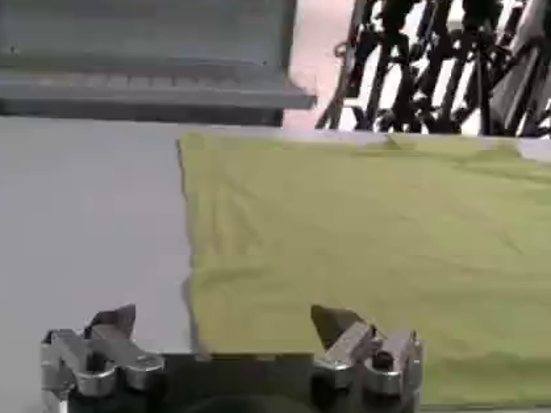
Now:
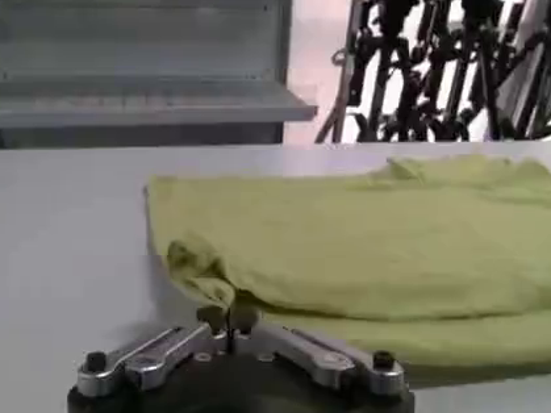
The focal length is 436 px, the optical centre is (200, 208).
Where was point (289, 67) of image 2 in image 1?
[292, 57]
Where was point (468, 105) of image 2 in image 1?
[463, 104]
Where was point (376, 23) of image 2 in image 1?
[379, 18]
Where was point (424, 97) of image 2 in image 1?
[420, 94]
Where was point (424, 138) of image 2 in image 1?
[418, 131]
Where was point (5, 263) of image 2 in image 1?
[30, 214]
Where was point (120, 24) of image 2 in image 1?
[129, 4]
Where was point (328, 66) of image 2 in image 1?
[329, 58]
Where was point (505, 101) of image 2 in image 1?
[499, 103]
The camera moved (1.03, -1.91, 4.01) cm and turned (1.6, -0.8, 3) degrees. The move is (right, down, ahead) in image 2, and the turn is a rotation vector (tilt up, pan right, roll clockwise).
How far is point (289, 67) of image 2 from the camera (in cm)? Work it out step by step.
In image 1: (292, 57)
Lens distortion: small
Corrected for the turn = (292, 57) rotated by (-1.6, 0.8, -3) degrees = (290, 65)
Disparity in y = 65 - 67 = -2 px, too small to triangulate
Depth ≈ 139.6 cm
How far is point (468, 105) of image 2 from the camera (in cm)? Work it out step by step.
In image 1: (463, 104)
Lens distortion: small
Corrected for the turn = (463, 104) rotated by (-1.6, 0.8, -3) degrees = (464, 102)
Disparity in x = 464 - 468 = -4 px, too small to triangulate
Depth ≈ 140.8 cm
